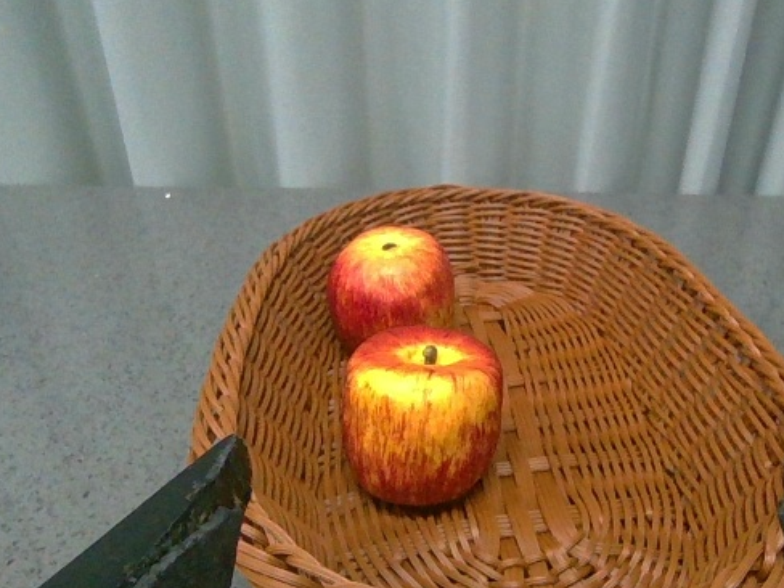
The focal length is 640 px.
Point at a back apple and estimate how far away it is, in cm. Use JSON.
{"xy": [391, 280], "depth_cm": 33.1}
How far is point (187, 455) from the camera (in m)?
0.315
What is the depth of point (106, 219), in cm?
58.5
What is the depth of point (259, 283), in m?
0.336
